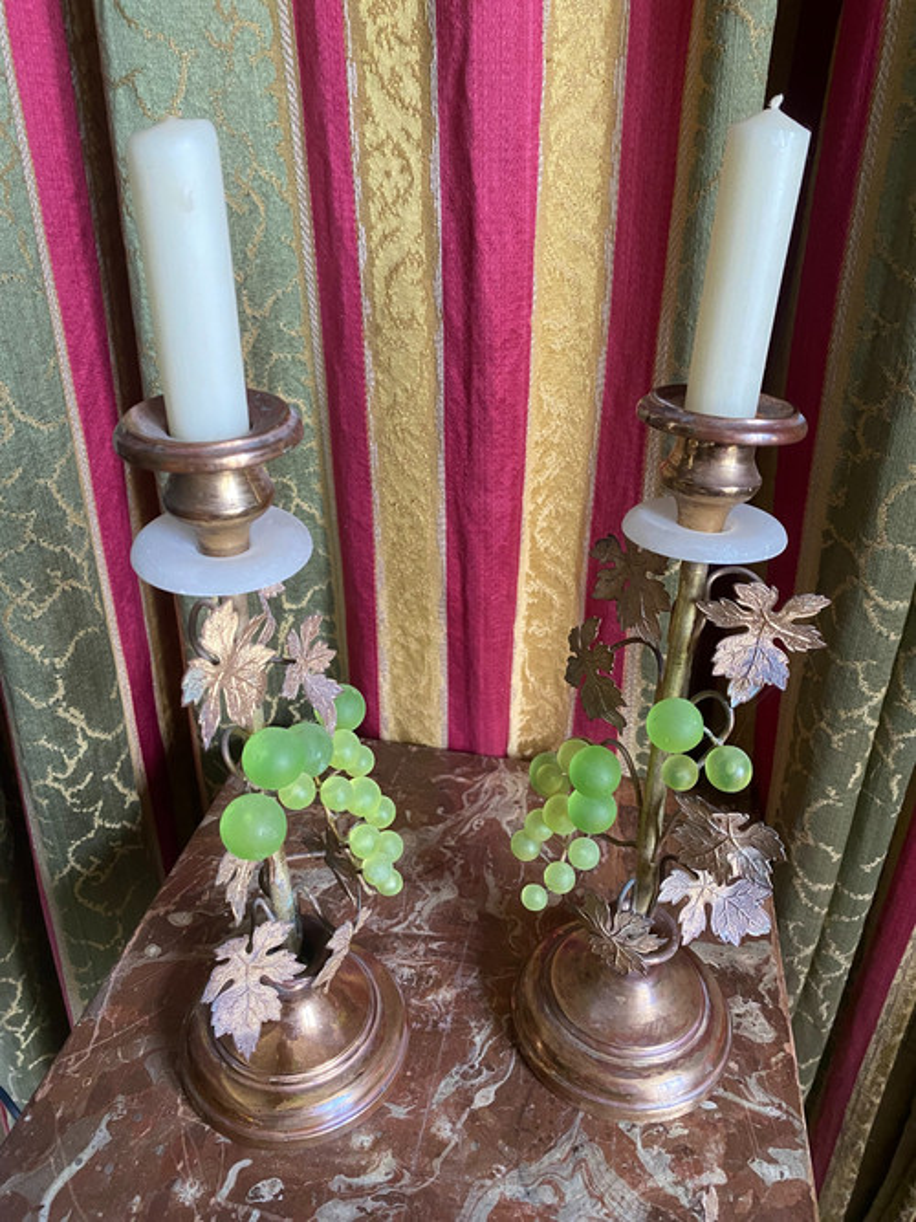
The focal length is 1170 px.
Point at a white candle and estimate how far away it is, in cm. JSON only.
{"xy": [744, 262], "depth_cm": 43.5}
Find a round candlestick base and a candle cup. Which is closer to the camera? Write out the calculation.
Round candlestick base: pixel (301, 1059), depth ≈ 55.7 cm
Candle cup: pixel (213, 468), depth ≈ 42.2 cm
Compare the depths: 42.2 < 55.7
Answer: candle cup
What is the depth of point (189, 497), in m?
0.444
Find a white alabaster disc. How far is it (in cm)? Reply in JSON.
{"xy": [217, 572], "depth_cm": 45.1}
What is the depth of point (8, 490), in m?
0.668
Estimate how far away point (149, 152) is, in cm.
39.7
